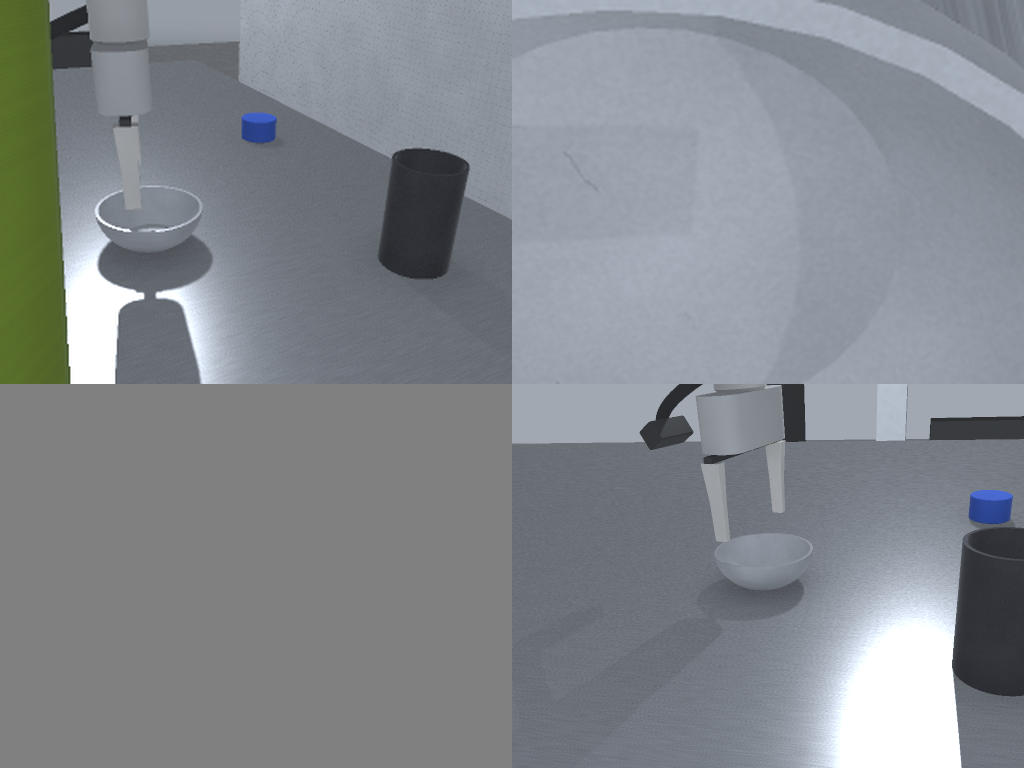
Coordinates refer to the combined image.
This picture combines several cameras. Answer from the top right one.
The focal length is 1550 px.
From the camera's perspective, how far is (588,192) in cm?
17.1

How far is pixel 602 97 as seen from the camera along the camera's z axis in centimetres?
16.3

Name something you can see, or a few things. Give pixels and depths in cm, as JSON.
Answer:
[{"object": "bowl", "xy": [643, 311], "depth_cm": 18.1}]

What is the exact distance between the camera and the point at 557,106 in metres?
0.16

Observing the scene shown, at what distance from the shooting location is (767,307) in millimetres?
181

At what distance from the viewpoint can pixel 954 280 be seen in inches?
6.86
